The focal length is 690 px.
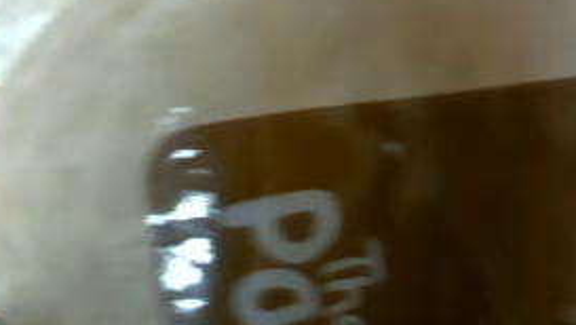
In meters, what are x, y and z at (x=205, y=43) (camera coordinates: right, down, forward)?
(-0.012, -0.016, 0.096)

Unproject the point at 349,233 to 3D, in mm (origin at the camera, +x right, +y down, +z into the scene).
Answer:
(8, 9, 92)

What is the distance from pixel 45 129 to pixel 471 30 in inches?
2.40

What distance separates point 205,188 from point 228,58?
0.018 m

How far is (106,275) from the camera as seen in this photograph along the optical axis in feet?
0.317

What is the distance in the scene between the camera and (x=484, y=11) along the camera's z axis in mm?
95

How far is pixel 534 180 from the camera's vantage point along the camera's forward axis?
0.310ft

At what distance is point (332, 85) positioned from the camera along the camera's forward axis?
94mm

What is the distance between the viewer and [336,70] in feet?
0.309

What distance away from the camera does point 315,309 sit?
0.303 ft

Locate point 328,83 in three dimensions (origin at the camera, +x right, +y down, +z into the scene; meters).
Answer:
(0.005, -0.010, 0.094)

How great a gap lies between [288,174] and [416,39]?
24 mm

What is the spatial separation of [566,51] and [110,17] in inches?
2.42

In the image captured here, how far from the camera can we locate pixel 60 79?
0.099 metres

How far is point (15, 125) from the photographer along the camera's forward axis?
0.100 m

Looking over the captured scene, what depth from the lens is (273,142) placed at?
0.092 metres

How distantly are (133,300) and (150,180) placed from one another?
0.018 metres

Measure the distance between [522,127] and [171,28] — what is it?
0.049 metres
